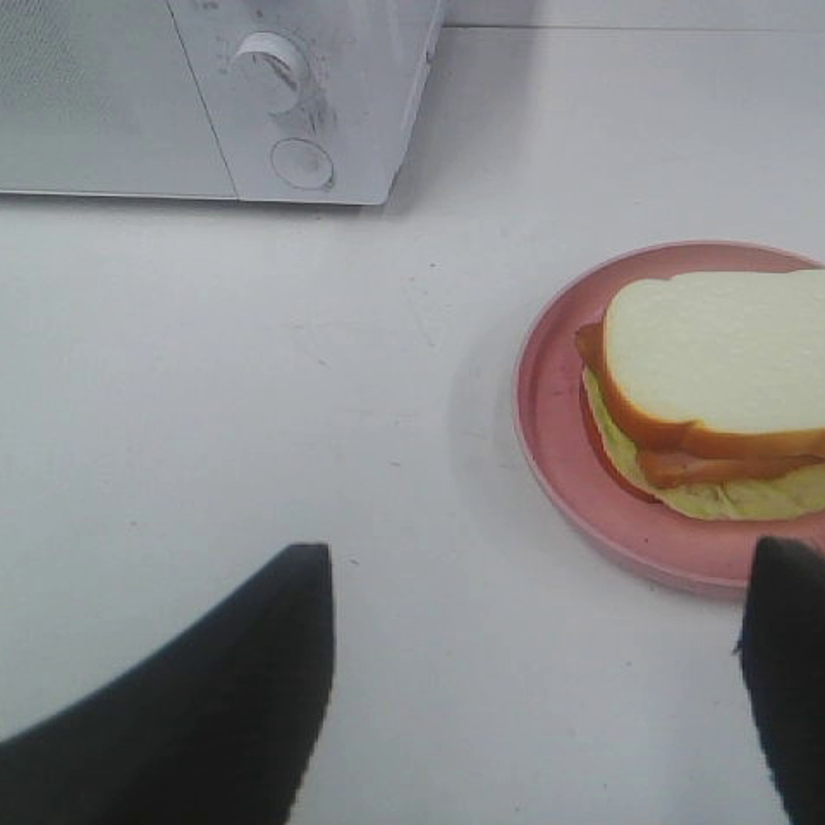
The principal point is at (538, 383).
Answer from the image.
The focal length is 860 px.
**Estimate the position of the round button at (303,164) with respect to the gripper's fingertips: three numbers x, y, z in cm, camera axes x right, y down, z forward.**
(-13.7, -15.8, 38.4)

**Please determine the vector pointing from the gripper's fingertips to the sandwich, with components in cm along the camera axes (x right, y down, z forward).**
(9.1, -2.4, 26.3)

